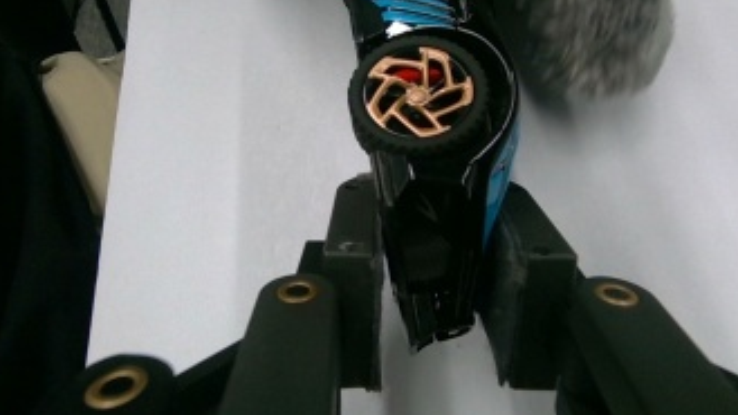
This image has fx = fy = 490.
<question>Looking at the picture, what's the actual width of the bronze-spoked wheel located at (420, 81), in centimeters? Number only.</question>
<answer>2.0</answer>
